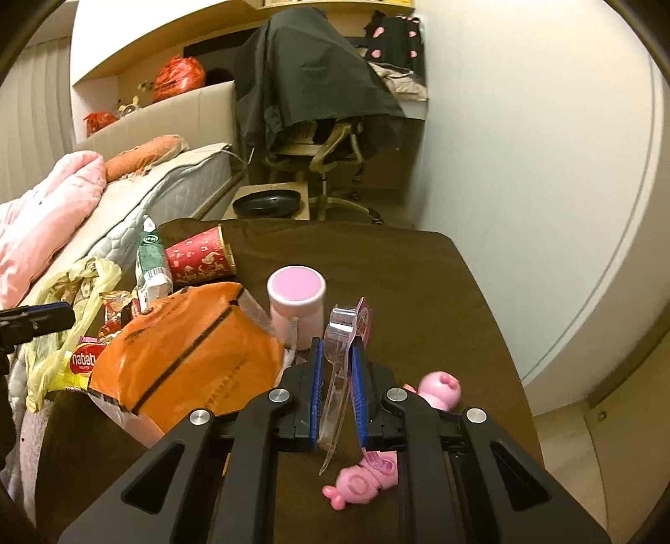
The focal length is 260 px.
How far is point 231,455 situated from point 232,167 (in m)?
1.32

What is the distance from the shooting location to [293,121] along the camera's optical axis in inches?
30.68

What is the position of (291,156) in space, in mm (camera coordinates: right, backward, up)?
(-204, -1087, 574)

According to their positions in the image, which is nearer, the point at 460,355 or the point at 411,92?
the point at 460,355

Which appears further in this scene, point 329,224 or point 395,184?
point 395,184

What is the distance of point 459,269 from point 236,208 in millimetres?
768

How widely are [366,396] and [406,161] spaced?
162.5cm

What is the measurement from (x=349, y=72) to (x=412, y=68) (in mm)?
480

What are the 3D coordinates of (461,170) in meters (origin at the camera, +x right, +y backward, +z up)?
(0.430, -0.755, 0.379)

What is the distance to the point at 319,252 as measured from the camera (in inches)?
14.51

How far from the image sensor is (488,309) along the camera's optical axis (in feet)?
1.01

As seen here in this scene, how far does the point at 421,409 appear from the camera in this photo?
7.0 cm

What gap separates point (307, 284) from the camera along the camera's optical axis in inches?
8.71

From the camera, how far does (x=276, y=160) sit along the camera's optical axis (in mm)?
1104

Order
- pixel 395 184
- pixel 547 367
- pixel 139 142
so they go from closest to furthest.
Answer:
1. pixel 547 367
2. pixel 139 142
3. pixel 395 184

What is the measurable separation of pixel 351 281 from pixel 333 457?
0.693 feet

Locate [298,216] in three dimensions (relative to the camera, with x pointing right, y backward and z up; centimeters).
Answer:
(-12.6, -85.1, 22.0)

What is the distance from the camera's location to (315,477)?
6.04 inches

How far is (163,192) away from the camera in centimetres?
62.6

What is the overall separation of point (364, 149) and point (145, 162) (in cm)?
97.8

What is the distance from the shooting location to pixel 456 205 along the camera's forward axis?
824 mm

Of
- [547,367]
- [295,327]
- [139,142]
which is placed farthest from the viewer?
[139,142]
